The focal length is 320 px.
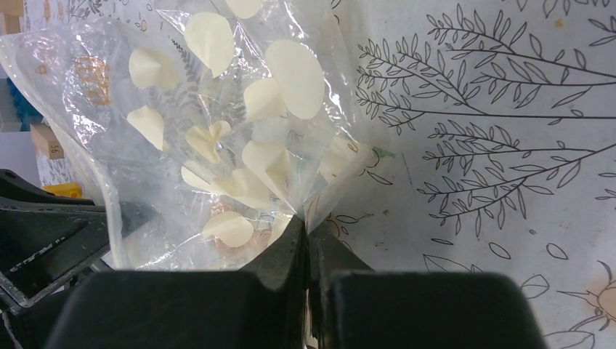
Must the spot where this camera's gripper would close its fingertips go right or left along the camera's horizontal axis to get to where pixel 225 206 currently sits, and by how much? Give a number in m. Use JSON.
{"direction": "left", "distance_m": 0.051}

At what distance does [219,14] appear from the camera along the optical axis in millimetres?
173

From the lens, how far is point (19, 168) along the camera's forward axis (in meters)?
0.533

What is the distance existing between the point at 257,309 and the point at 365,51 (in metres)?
0.114

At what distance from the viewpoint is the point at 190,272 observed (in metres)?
0.034

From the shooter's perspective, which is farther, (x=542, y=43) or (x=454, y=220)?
(x=454, y=220)

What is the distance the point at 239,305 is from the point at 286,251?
2.43 inches

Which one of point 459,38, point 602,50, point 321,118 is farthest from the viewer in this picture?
point 321,118

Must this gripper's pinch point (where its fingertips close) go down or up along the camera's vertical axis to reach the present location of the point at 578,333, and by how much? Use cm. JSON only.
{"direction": "down", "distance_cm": 3.0}

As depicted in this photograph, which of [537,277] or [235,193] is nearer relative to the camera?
[537,277]

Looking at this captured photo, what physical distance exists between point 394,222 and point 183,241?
15.4 cm

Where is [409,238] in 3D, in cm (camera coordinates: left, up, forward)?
(-4.0, -2.4, 12.6)

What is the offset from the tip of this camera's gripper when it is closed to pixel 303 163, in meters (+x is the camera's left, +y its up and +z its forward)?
(0.003, 0.025, 0.002)

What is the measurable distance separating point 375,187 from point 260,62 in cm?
8.6

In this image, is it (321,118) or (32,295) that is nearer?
(321,118)

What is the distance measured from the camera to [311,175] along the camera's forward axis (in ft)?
0.484

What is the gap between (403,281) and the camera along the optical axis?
0.033 metres

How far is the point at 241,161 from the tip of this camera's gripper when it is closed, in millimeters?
54

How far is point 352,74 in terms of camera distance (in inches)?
5.12

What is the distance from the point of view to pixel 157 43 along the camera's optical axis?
215mm

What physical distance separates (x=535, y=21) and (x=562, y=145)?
0.122 feet

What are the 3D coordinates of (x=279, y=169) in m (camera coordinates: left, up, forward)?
(0.016, 0.005, 0.158)

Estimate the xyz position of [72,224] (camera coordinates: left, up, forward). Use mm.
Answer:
(164, -32, 213)

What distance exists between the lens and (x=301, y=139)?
0.152 meters

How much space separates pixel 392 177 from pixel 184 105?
0.484 ft

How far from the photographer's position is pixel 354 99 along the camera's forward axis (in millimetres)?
131

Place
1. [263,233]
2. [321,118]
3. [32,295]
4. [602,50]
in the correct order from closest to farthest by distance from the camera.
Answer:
1. [602,50]
2. [321,118]
3. [263,233]
4. [32,295]
